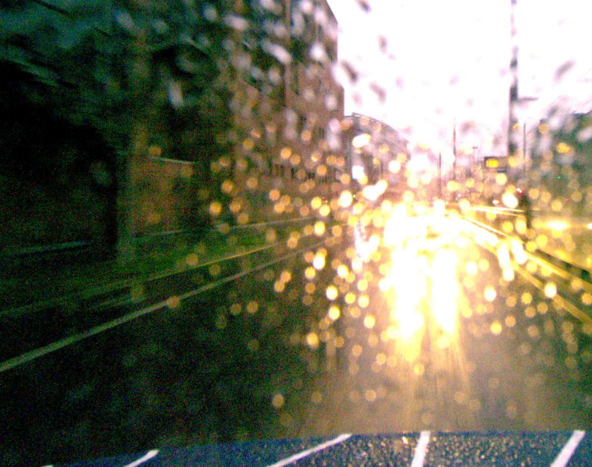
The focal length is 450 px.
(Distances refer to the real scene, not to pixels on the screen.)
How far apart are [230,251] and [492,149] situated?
35.7ft

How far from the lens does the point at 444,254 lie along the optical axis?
16.8m

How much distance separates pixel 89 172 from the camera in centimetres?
1751

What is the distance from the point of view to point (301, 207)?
37.0m

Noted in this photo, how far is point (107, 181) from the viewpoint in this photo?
18033 millimetres

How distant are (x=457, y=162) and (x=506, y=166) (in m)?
26.6

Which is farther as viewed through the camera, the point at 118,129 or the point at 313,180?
the point at 313,180

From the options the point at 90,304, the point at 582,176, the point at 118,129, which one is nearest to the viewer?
the point at 582,176

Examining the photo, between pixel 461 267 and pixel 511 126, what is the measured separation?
30.8 ft

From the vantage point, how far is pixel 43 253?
1600 centimetres

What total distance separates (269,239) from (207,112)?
29.5ft

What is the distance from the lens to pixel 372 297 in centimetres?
796

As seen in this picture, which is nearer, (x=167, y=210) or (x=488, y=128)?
(x=488, y=128)

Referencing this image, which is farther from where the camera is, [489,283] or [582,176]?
[489,283]

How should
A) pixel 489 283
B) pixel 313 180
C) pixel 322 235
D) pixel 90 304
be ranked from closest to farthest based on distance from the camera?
pixel 489 283
pixel 90 304
pixel 322 235
pixel 313 180

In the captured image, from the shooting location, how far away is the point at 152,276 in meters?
12.0

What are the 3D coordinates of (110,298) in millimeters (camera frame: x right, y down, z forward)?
(-3299, 1209, 10170)

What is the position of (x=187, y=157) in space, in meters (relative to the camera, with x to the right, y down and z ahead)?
(-5.23, -4.07, 26.40)

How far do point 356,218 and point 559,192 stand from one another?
34.0 m

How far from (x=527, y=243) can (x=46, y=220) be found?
46.8 feet

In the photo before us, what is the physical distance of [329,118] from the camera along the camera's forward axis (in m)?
45.2

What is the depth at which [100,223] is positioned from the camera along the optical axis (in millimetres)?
18089

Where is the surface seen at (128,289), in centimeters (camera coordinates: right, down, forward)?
(-316, 111, 1075)
